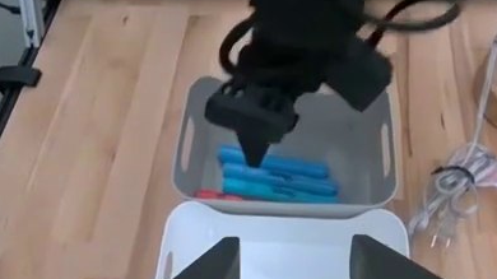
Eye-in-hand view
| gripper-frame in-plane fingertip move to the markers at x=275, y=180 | right 1 centimetre, down 9 centimetres |
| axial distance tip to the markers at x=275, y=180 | 30 centimetres |
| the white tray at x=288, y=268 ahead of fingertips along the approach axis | 25 centimetres |
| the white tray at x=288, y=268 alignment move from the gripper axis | right 2 centimetres, down 16 centimetres |
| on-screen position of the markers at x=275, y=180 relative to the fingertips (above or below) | above |
